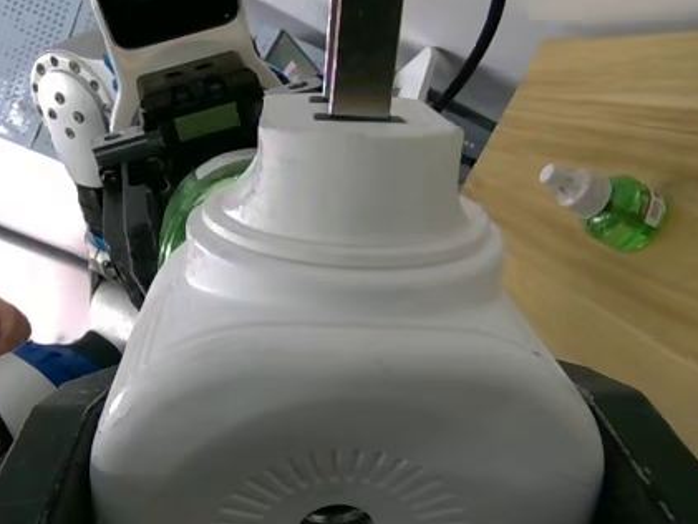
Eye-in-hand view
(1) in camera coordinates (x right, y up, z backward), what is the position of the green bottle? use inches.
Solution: (9.2, 2.5, -16.4)
